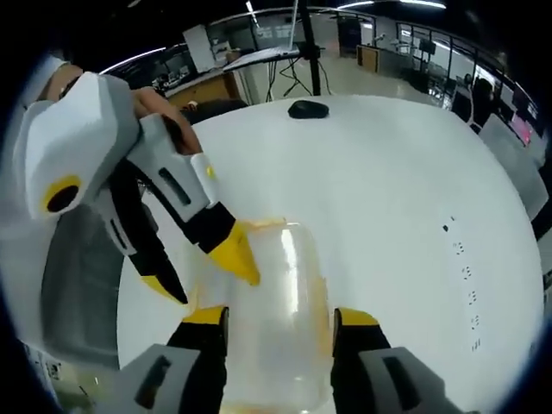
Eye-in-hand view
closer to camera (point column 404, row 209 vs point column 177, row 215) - point column 177, row 215
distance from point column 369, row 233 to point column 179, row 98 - 2027 mm
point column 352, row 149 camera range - 312 mm
